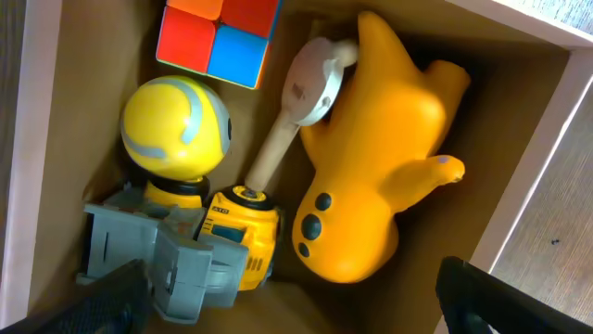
how much further forward from the jaw tips to the orange toy at pixel [369, 148]
70 mm
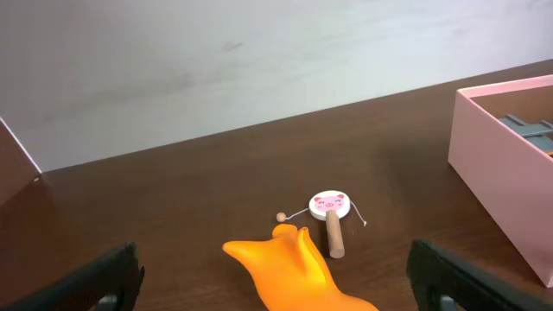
how much further forward from the jaw tips to the orange toy
93 mm
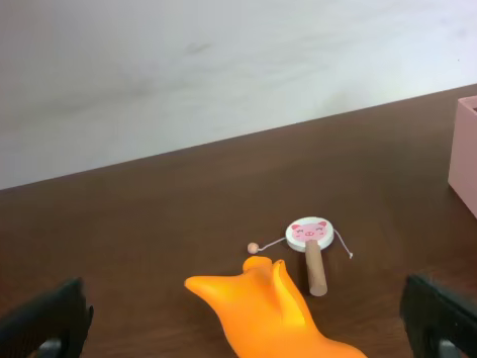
how much further forward from the jaw tips to the orange toy
93 mm
